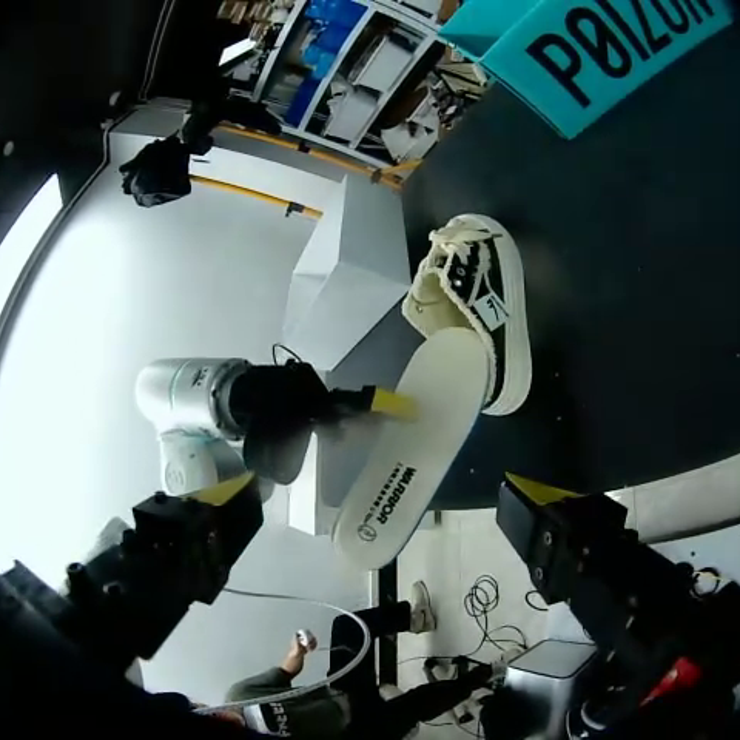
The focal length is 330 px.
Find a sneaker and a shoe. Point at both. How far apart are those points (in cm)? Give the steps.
Sneaker: pixel (466, 285), depth ≈ 30.4 cm
Shoe: pixel (421, 612), depth ≈ 121.0 cm
Difference across the image ≈ 123.8 cm
Depth difference = 121.0 - 30.4 = 90.6 cm
Straight-line distance = sqrt(difference across the image^2 + depth difference^2) = sqrt(123.8^2 + 90.6^2) = 153.4 cm
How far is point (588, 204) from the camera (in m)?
0.258
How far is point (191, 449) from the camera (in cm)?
33.2
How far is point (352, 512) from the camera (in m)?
0.247
